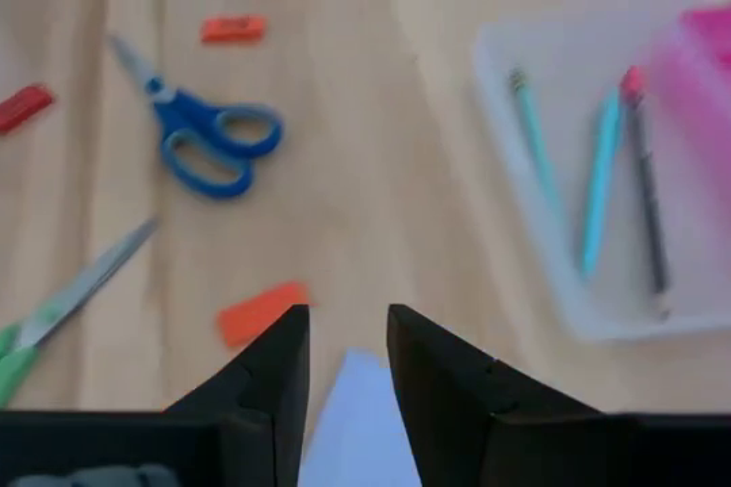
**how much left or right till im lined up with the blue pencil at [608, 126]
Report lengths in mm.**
185 millimeters right.

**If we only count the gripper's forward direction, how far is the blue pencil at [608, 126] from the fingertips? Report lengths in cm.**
19.5 centimeters.

